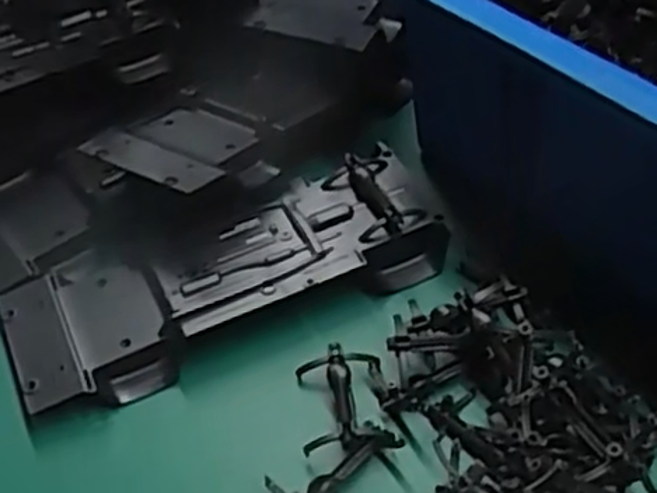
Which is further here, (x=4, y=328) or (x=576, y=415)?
(x=4, y=328)

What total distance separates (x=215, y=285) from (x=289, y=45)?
0.471 feet

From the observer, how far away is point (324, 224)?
0.42 metres

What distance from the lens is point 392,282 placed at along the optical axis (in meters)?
0.42

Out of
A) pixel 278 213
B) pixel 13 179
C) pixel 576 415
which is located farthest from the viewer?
pixel 13 179

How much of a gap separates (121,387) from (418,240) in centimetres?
14.6

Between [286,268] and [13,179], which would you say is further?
[13,179]

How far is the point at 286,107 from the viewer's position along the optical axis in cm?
45.9

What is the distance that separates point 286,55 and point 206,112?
51 millimetres

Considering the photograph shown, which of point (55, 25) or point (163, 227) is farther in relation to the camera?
point (55, 25)

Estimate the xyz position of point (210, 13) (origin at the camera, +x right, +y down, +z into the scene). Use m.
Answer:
(-0.062, -0.124, 0.484)

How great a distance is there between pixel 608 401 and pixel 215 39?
0.903 feet

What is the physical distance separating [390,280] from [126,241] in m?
0.12

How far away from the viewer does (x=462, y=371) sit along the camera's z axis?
37.4 cm

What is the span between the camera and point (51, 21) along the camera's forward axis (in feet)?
1.59

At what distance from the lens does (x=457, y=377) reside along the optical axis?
0.37 metres

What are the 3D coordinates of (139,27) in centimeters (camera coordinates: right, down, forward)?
(-10.1, -11.7, 48.7)

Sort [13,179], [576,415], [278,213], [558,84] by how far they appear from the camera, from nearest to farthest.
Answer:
[576,415]
[558,84]
[278,213]
[13,179]

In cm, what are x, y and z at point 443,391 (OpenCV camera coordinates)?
(4.7, 5.9, 36.8)

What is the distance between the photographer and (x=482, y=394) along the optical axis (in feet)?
1.21

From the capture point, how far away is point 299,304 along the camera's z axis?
1.304 ft

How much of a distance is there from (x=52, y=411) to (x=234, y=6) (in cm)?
23.2

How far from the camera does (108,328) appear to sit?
392 millimetres
